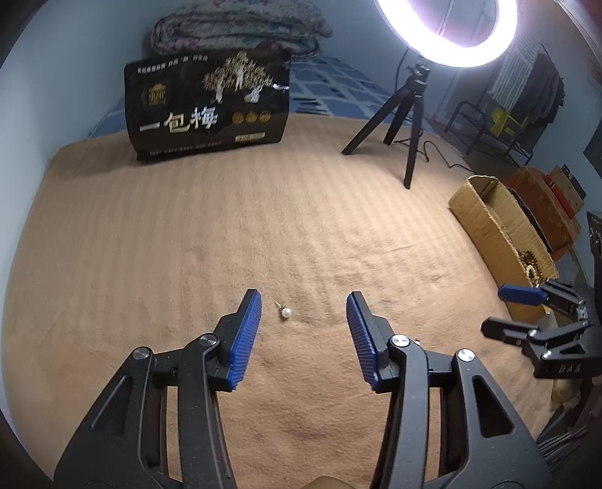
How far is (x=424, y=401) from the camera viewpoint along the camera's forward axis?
0.150 ft

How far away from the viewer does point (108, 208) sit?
217 millimetres

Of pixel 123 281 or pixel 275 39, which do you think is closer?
pixel 123 281

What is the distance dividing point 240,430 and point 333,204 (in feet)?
0.859

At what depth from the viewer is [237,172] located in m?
0.291

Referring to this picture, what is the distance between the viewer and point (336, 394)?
0.157 meters

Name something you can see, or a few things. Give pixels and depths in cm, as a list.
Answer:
- black tripod [416, 119]: 29.2 cm
- black bag [211, 108]: 26.2 cm

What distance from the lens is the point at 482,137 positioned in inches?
67.09

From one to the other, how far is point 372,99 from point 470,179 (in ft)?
1.676

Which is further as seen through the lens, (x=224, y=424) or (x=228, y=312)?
(x=228, y=312)

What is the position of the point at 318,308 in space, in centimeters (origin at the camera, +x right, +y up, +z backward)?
(1.5, -6.5, -20.3)

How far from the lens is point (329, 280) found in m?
0.222

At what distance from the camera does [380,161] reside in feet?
1.238

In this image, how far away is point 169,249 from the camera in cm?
20.8

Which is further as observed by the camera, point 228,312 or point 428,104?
point 428,104

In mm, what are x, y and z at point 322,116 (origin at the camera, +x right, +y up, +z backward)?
(42, 249, -429)

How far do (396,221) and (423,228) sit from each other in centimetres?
4.5

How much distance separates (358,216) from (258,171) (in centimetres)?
14.3
